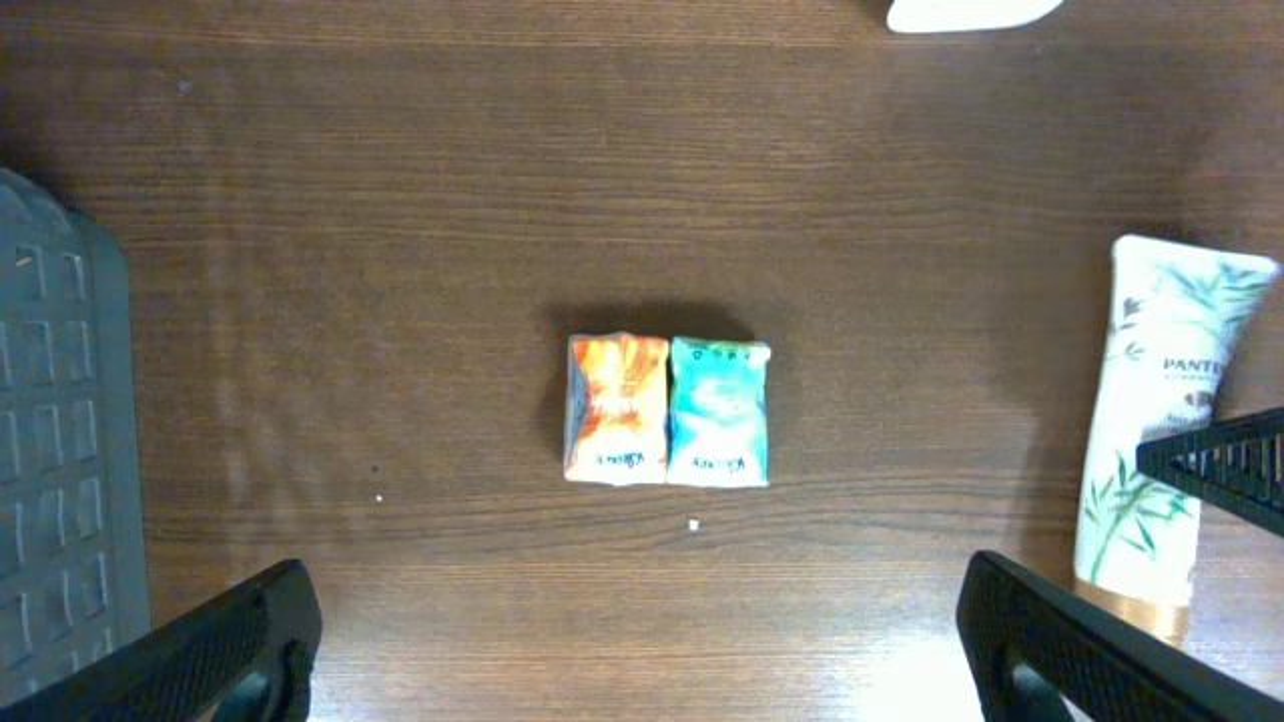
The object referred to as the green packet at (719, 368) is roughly 2.9 inches long.
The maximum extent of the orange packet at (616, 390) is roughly 3.0 inches.
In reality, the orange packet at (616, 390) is 2.0 inches wide.
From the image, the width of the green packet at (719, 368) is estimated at 1.9 inches.
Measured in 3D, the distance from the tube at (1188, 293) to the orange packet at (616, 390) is 12.5 inches.
